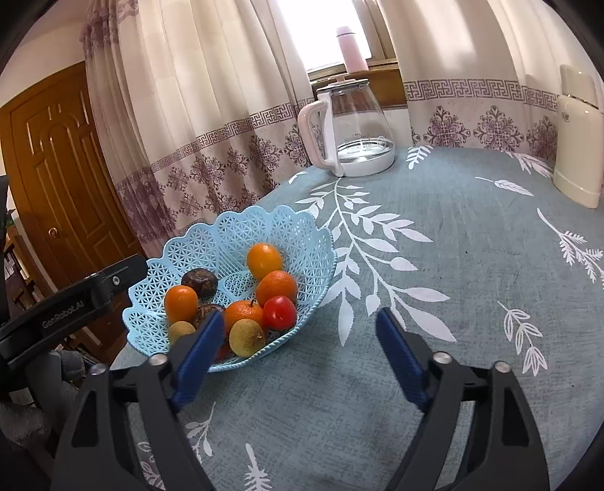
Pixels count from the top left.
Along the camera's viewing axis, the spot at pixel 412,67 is 36.4 centimeters out.
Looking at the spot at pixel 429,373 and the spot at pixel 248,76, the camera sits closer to the spot at pixel 429,373.
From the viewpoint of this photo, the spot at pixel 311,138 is 38.4 centimeters away.
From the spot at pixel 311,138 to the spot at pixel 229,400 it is 40.3 centimeters.
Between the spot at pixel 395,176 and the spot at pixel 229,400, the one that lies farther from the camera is the spot at pixel 395,176.
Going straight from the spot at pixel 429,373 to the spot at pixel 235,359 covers 14.6 centimeters.
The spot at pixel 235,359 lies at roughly 16.3 centimeters from the camera.
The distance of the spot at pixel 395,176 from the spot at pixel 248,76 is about 53.9 centimeters.
